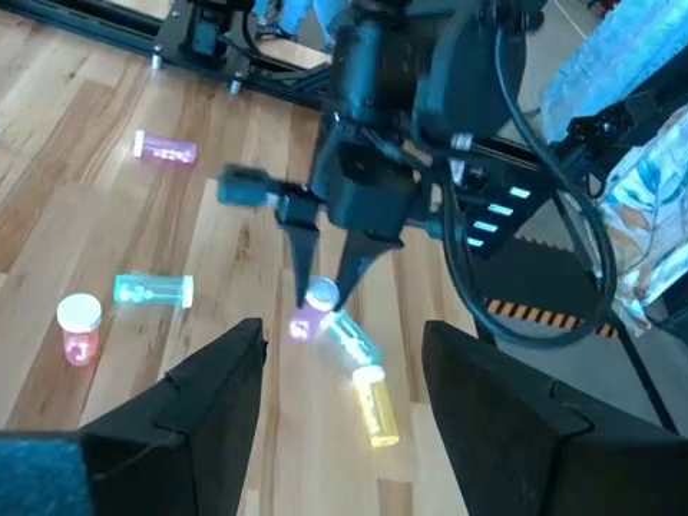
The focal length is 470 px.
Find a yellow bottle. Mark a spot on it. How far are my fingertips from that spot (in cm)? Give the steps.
Where the fingertips would meet: at (352, 343), depth ~ 11.0 cm
Yellow bottle: at (369, 374), depth ~ 41.5 cm
Forward = object depth - fingertip depth = 41.5 - 11.0 = 30.5 cm
Right of the fingertips ~ 4.3 cm
Down from the fingertips ~ 8.2 cm
Distance = sqrt(forward**2 + right**2 + down**2) = sqrt(30.5**2 + 4.3**2 + 8.2**2) = 31.9 cm
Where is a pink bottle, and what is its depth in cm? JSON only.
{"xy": [79, 313], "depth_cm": 30.6}
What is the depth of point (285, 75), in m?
0.66
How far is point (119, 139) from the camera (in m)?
0.51
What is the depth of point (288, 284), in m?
0.46
